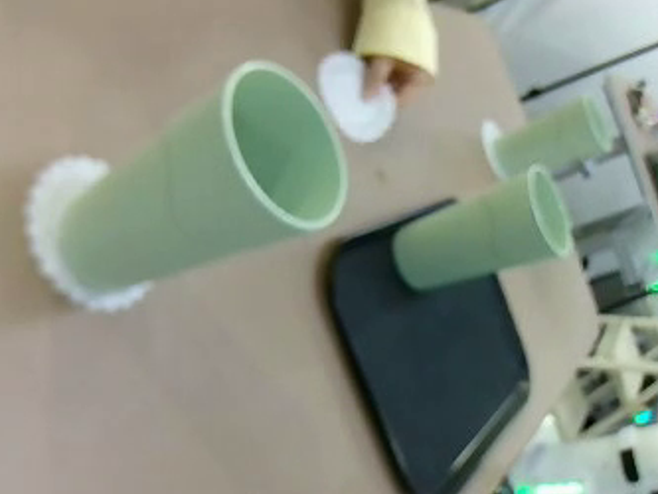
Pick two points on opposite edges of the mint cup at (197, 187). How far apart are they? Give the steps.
True span ~ 7.4 cm
Endpoints: (176, 117), (218, 257)
Span in the image = sqrt((218 - 176)**2 + (257 - 117)**2) = 146 px
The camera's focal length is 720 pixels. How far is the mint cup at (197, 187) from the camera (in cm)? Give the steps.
Depth = focal length * true span / span in the image = 720 * 7.4 / 146 = 36.5 cm
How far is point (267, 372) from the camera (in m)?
0.517
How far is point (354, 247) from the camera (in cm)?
65.5
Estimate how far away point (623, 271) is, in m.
2.475
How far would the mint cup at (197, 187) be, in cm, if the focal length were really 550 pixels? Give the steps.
Depth = focal length * true span / span in the image = 550 * 7.4 / 146 = 27.9 cm
